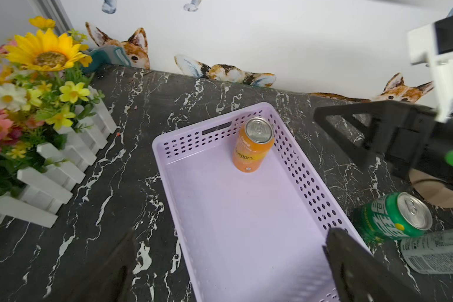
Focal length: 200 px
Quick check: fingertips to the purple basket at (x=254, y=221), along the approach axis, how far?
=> Approximately 19.8 cm
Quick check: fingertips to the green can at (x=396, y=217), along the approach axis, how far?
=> Approximately 15.6 cm
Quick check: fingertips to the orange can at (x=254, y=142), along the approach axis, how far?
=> Approximately 22.9 cm
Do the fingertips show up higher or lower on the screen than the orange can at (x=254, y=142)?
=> Lower
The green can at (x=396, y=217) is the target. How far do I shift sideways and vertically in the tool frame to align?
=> Right: 25.7 cm, then down: 17.3 cm
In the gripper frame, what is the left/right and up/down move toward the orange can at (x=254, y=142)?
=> Right: 3.5 cm, then down: 8.8 cm
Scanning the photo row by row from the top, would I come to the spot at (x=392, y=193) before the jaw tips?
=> Yes
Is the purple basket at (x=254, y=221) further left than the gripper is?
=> No
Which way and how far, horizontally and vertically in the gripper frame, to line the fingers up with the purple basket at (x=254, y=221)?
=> Right: 3.9 cm, then down: 23.2 cm
